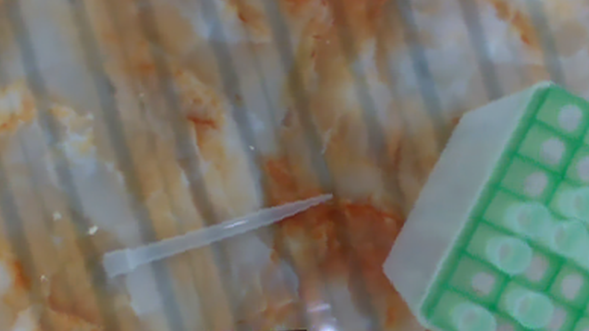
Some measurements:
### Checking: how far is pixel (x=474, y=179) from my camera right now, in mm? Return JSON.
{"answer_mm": 336}

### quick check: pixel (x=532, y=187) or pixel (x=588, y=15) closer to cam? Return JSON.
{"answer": "pixel (x=532, y=187)"}

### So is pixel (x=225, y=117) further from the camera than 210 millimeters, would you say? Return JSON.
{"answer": true}

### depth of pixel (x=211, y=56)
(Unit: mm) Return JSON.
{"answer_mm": 443}

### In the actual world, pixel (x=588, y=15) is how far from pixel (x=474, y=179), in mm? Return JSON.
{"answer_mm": 185}

